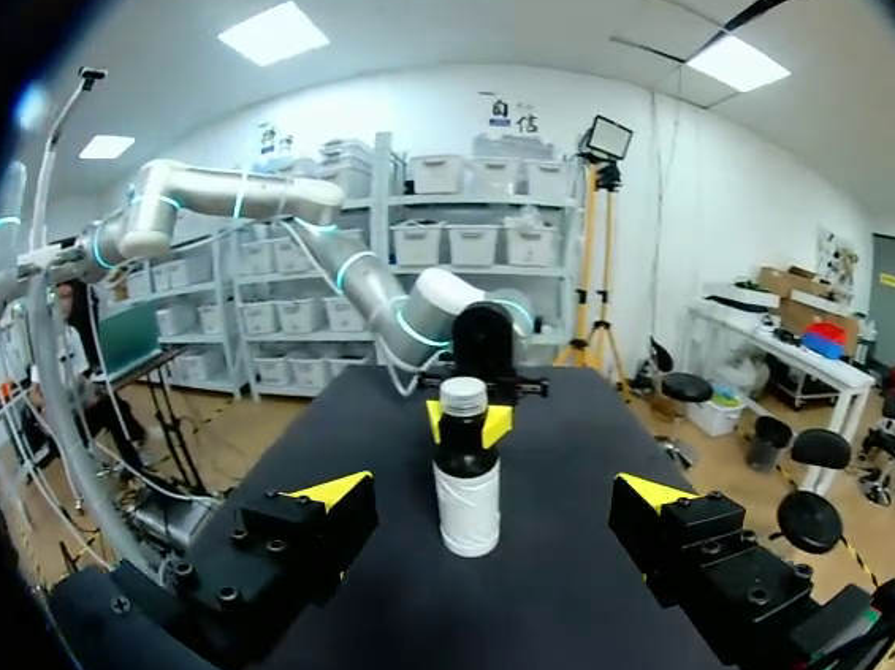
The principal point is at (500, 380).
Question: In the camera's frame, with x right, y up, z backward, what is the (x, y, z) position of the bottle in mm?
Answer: (-27, -90, -287)

